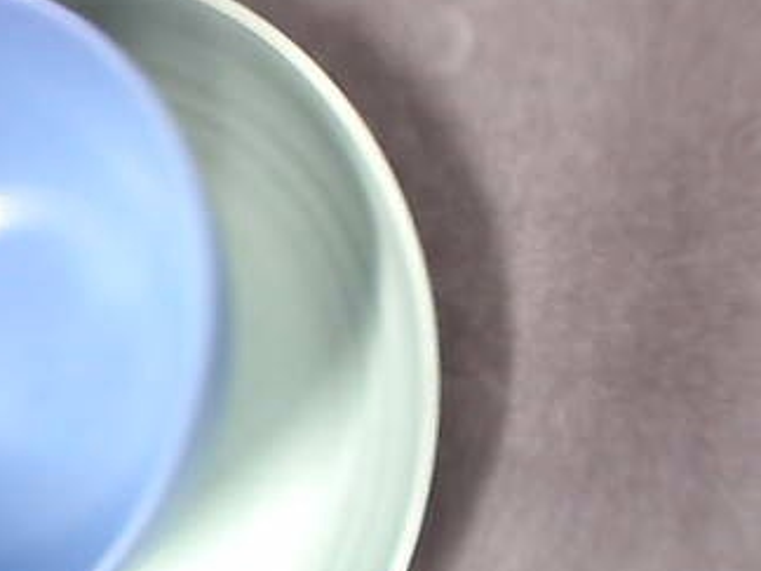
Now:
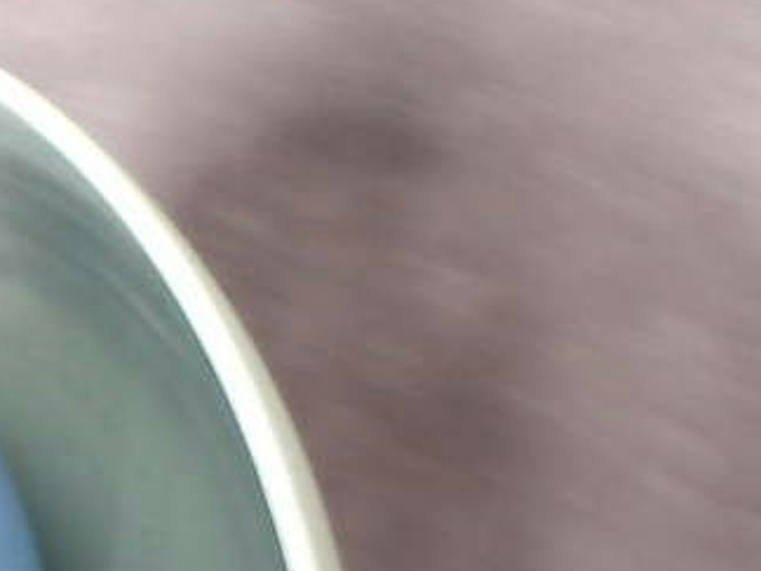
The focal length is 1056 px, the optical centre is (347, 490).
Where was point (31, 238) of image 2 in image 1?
out of view
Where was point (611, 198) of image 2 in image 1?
out of view
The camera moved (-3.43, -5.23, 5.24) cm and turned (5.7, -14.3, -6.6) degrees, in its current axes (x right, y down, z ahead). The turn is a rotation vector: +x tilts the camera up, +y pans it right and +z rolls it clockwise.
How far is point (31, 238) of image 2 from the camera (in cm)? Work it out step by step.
Same point in image 1: out of view, so can't triangulate
Depth: about 14.7 cm
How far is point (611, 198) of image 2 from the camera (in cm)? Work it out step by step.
Same point in image 1: out of view, so can't triangulate
Depth: about 21.7 cm
